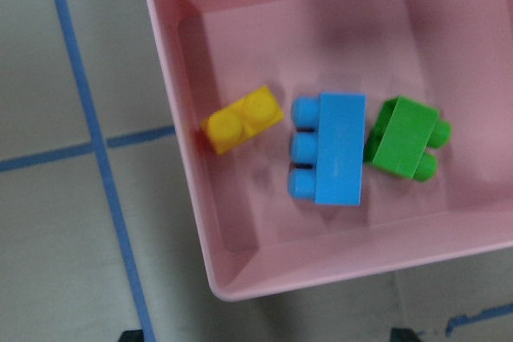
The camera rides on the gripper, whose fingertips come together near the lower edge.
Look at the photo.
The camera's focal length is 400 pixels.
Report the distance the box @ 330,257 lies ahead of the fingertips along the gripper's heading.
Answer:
15.0 centimetres.
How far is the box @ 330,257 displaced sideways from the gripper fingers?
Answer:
5.8 centimetres to the right.
